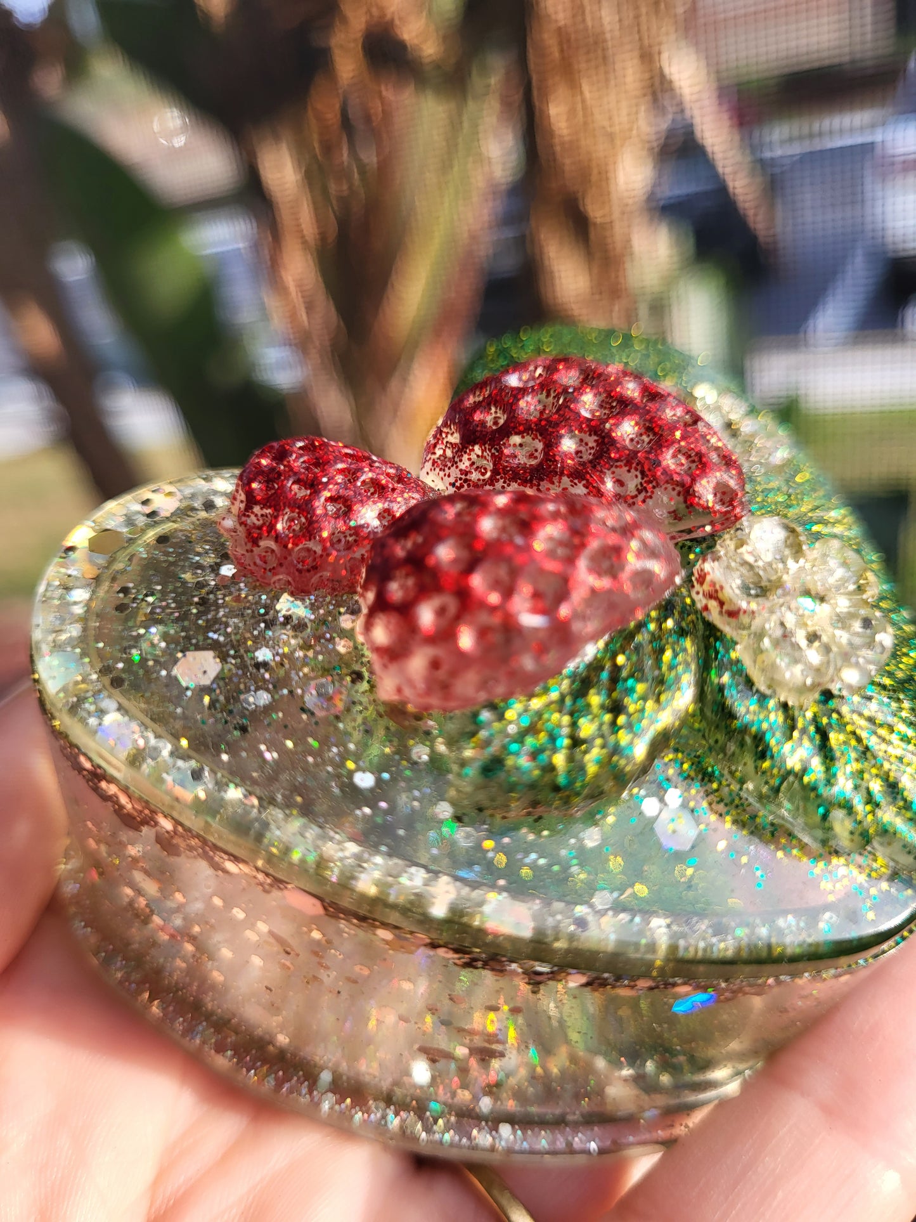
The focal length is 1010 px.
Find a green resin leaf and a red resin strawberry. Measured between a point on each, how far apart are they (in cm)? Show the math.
Green resin leaf: at (582, 721), depth ≈ 7.5 cm
Red resin strawberry: at (502, 590), depth ≈ 6.0 cm
Offset across the image ≈ 1.1 cm
Depth offset = 7.5 - 6.0 = 1.5 cm
Straight-line distance = √(offset across the image² + depth offset²) = √(1.1² + 1.5²) = 1.9 cm
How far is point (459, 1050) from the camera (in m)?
0.08
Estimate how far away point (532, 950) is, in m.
0.07
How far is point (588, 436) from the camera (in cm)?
7.9
